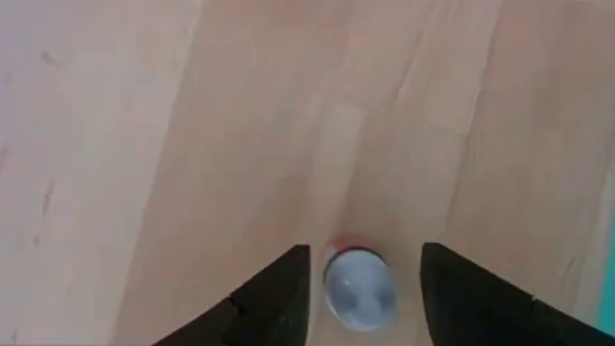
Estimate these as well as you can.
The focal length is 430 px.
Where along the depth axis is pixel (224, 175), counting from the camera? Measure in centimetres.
Approximately 14.5 cm.
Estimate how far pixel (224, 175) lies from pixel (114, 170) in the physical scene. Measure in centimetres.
Approximately 3.7 cm.
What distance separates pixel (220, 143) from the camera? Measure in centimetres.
Approximately 14.6 cm.
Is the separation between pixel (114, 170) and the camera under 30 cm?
Yes.
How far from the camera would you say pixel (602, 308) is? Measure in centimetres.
Approximately 13.2 cm.
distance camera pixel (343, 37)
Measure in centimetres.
Approximately 14.6 cm.
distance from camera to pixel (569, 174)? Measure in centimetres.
Approximately 13.8 cm.
